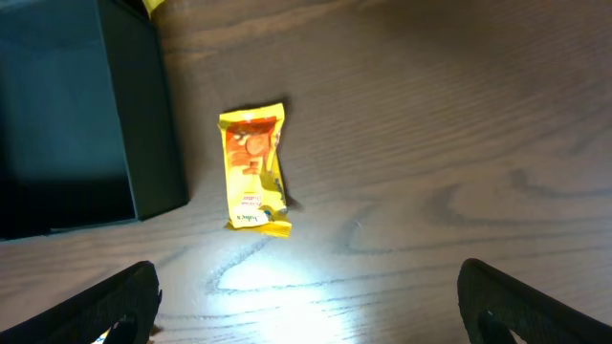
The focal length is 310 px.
Q: If a tool sits on the right side of the yellow snack packet at column 250, row 127 in the camera's view and pushes it sideways, will the yellow snack packet at column 250, row 127 move away from the gripper?
A: Yes
Q: A puck slides from the box at column 92, row 161 horizontally toward the left border of the image. Will it go over the image's central vertical line?
A: No
Q: If you faced the camera, which of your ears, right or left, would be farther from the box at column 92, row 161?
A: Left
